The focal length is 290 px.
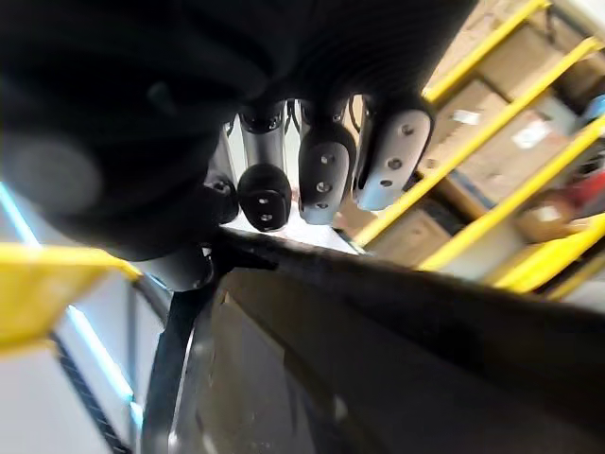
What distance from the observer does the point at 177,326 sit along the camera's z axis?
151 mm

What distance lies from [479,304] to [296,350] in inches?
1.70

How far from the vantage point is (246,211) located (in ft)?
0.407

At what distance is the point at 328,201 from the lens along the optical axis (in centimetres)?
13.1

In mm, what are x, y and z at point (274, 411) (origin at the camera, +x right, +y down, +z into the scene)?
(-5, 43, 72)

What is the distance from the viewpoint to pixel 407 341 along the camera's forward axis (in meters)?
0.049

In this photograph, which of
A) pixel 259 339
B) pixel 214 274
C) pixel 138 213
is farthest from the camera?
pixel 214 274

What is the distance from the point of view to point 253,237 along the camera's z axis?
0.341 ft

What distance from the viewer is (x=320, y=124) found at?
10.0 centimetres

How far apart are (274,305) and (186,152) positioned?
46mm

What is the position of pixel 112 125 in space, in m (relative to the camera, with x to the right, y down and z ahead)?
(-0.030, -0.018, 0.047)

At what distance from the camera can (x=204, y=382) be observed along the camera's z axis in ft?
0.410

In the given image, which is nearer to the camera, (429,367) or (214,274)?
(429,367)

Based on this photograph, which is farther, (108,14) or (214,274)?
(214,274)

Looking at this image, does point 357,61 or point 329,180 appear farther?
point 329,180

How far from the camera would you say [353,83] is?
0.074 m

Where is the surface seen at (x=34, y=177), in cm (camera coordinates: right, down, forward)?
(-4.4, -1.0, 4.9)

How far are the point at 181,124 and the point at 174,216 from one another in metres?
0.026

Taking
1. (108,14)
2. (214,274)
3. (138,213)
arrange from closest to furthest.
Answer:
1. (108,14)
2. (138,213)
3. (214,274)

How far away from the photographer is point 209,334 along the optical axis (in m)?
0.124

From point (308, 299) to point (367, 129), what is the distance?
0.203ft

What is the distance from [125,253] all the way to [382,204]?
0.102 metres
